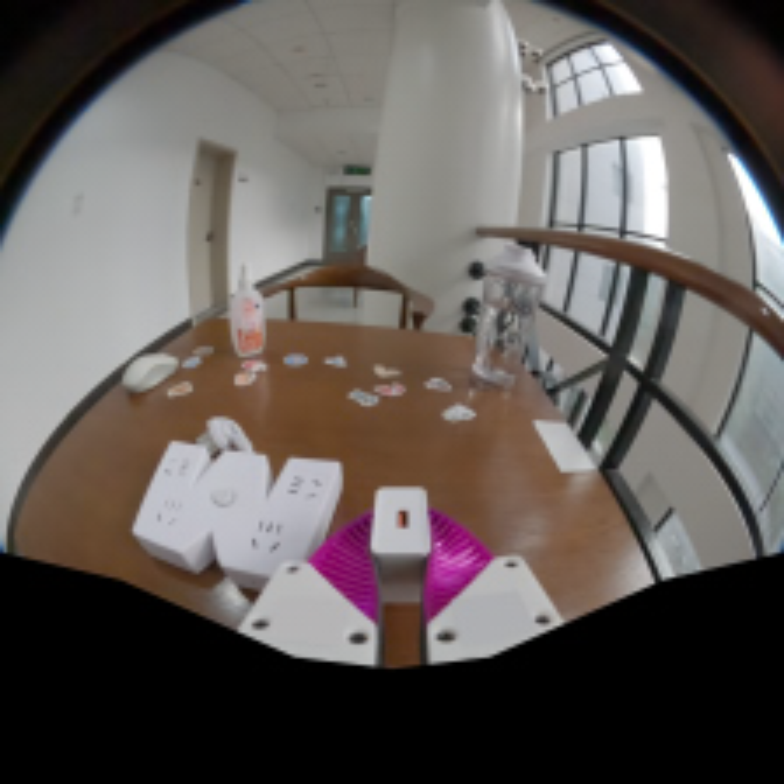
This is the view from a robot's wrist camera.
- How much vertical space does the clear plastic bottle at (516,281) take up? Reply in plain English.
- Its top is 19.6 cm up.
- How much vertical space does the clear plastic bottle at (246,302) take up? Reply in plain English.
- I'd say 11.7 cm.
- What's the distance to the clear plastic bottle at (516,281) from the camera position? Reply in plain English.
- The camera is 35.3 cm from the clear plastic bottle at (516,281).
